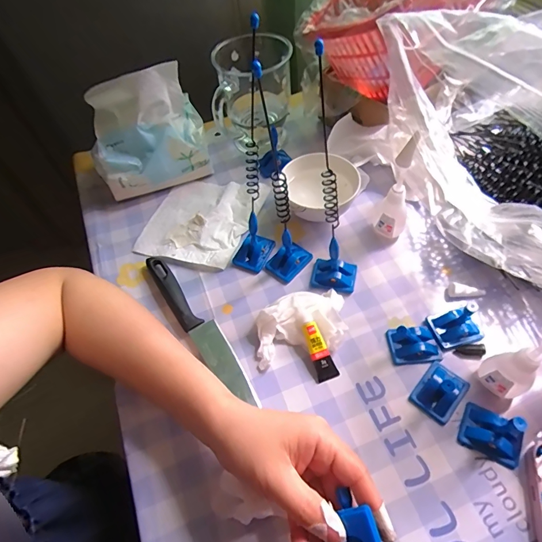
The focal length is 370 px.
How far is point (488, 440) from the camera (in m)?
0.268
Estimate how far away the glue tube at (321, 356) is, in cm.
34.2
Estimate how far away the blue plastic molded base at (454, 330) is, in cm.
33.8
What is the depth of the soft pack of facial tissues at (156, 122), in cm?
45.2
